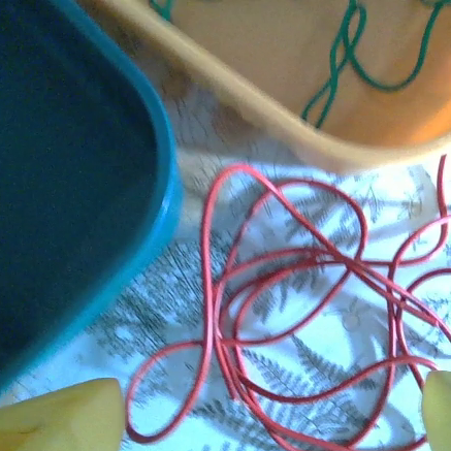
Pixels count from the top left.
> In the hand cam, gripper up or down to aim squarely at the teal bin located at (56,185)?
up
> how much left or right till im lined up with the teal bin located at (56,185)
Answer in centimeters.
left: 10.8
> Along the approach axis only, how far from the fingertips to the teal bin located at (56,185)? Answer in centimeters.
12.7
